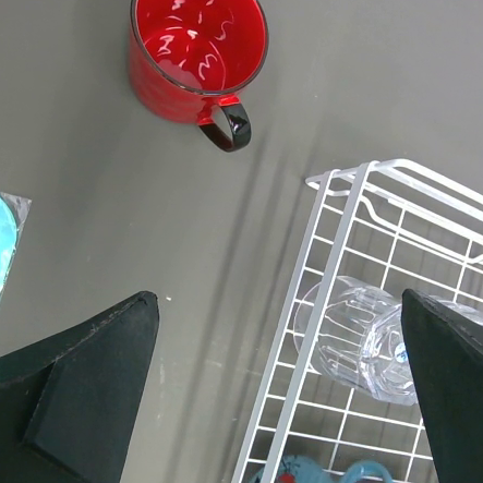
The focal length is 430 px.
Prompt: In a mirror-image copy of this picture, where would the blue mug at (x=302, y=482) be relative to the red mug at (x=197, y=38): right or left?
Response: left

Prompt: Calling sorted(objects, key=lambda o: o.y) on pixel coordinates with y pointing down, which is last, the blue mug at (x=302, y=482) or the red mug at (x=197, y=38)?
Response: the blue mug

